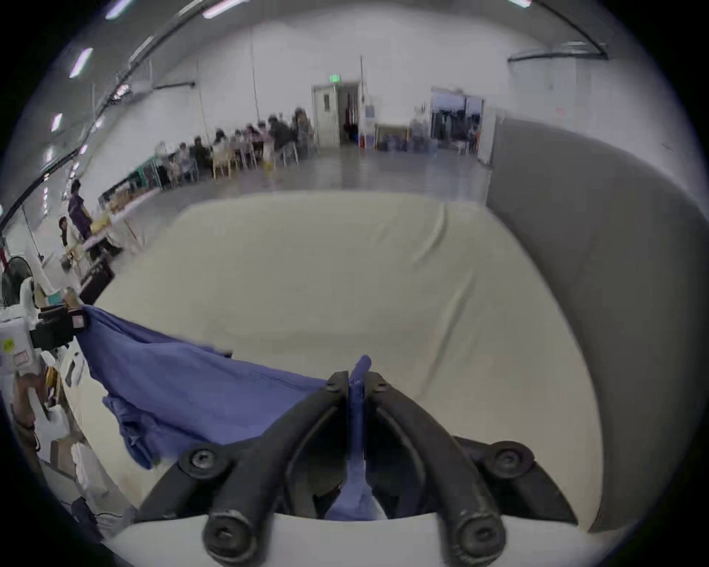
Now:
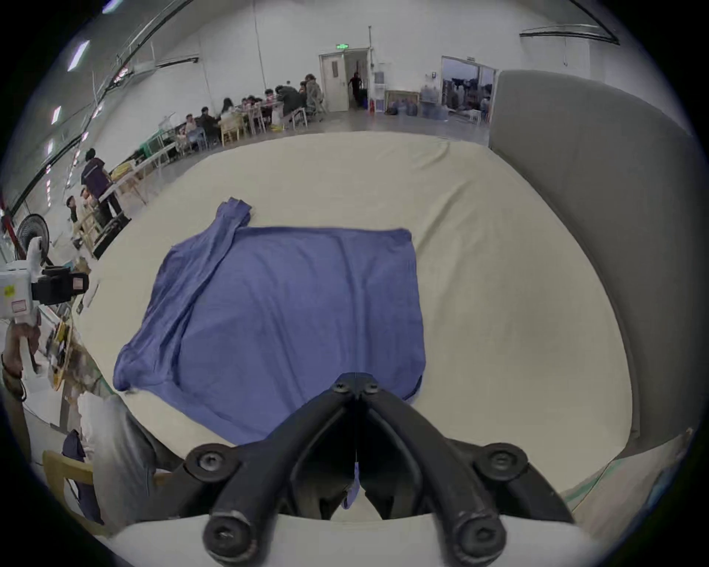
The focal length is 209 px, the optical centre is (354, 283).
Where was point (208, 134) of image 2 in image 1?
[200, 166]
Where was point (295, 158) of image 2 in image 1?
[278, 236]
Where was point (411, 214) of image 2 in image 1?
[406, 356]
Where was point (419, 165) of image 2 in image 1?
[416, 257]
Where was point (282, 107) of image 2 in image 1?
[273, 143]
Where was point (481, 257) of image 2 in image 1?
[476, 411]
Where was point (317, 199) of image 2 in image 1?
[301, 325]
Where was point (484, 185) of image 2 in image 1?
[488, 284]
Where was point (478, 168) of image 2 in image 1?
[479, 250]
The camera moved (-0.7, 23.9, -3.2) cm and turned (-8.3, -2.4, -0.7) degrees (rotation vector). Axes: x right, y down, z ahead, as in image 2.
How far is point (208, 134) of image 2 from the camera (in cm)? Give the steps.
Match in image 1: (200, 166)
Lens distortion: too large to triangulate
Depth ≈ 358.3 cm
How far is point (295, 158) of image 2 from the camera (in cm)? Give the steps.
Match in image 1: (278, 236)
Lens distortion: too large to triangulate
Depth ≈ 75.5 cm
